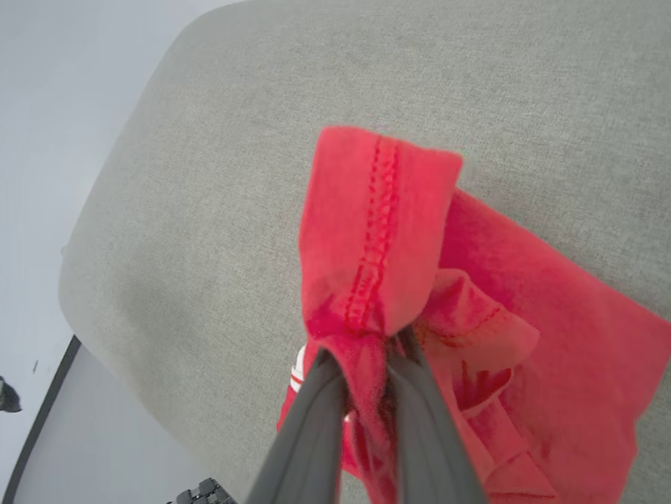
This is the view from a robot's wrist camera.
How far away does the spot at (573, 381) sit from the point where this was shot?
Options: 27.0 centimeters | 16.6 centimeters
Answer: 16.6 centimeters
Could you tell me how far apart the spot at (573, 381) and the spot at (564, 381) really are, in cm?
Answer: 0.4 centimeters
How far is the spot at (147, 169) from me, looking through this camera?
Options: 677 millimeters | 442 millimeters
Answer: 442 millimeters
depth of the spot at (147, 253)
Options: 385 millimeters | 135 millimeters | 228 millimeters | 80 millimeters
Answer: 385 millimeters
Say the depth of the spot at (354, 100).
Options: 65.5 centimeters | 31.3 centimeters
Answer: 31.3 centimeters
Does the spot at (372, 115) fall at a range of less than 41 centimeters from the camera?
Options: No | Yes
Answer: Yes
